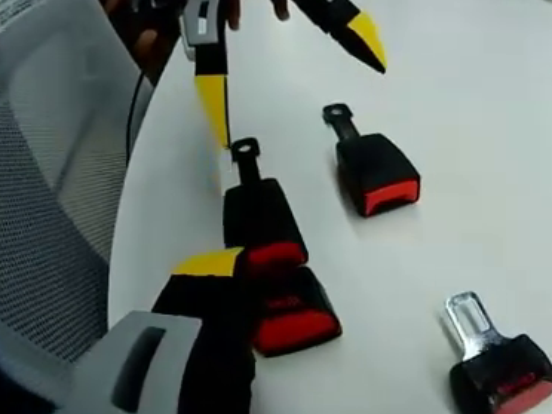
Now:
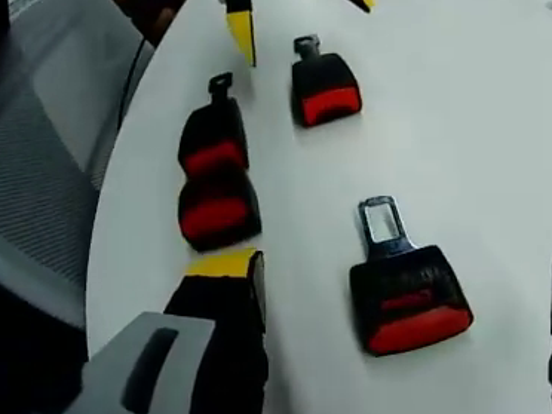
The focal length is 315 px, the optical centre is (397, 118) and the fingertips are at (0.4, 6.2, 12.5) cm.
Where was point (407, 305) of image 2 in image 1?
[516, 386]
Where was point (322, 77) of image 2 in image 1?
[377, 164]
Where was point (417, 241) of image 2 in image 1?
[505, 331]
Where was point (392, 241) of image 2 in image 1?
[483, 333]
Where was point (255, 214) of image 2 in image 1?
[334, 319]
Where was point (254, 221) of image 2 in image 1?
[335, 328]
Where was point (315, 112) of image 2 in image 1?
[375, 203]
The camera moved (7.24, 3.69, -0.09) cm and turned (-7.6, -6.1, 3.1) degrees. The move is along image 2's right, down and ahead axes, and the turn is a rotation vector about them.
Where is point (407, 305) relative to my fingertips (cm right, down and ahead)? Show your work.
In image 1: (516, 386)
Lens distortion: too large to triangulate
Depth by eye: about 11.2 cm
Right of the camera: about 0.4 cm
Down from the camera: about 7.6 cm
Offset = (right, down, depth) - fingertips = (0.4, 7.6, 11.2) - (0.4, 6.2, 12.5) = (0.0, 1.4, -1.3) cm
Between the fingers? maybe
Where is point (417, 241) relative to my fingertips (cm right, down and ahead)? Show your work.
In image 1: (505, 331)
Lens distortion: too large to triangulate
Depth by eye: about 16.5 cm
Right of the camera: about 1.1 cm
Down from the camera: about 6.8 cm
Offset = (right, down, depth) - fingertips = (1.1, 6.8, 16.5) - (0.4, 6.2, 12.5) = (0.7, 0.6, 4.0) cm
Between the fingers? no
